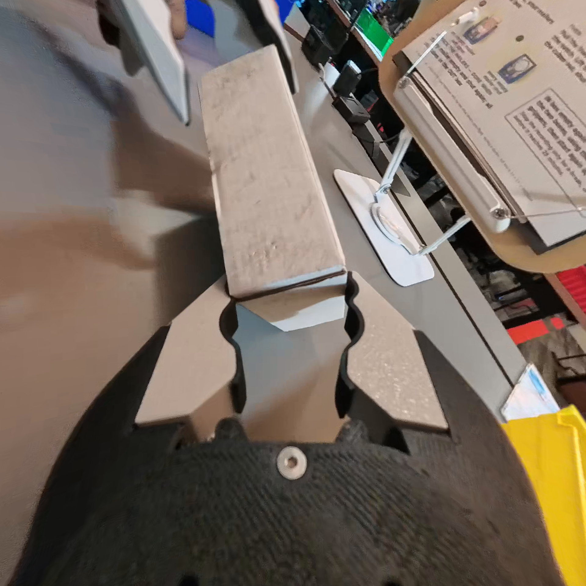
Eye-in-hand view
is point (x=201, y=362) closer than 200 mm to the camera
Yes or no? Yes.
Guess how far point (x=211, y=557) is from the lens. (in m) 0.039 m.
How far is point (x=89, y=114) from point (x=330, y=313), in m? 0.245 m.
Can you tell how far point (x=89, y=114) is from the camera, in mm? 195 mm.
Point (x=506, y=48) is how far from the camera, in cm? 25.7 cm.
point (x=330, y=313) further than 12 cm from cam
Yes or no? Yes.
